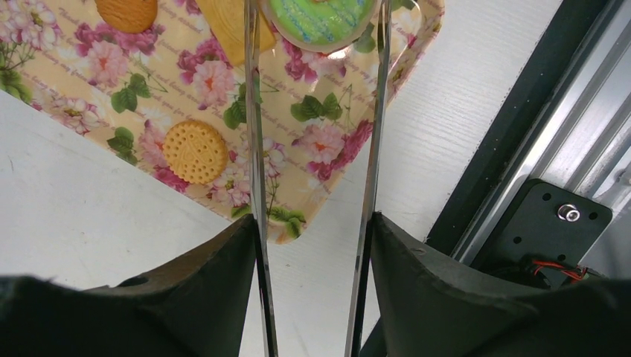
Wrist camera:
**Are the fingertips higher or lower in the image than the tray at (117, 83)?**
In the image, the fingertips appear lower than the tray at (117, 83).

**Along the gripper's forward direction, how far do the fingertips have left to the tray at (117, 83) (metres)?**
Roughly 0.127 m.

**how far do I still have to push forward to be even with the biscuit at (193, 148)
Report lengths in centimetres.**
8.9 cm forward.

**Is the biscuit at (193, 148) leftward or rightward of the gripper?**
From what I can see, left.

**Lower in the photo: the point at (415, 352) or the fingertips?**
The point at (415, 352) is lower in the photo.

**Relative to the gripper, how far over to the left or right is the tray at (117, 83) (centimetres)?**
It comes to 14.8 cm left.

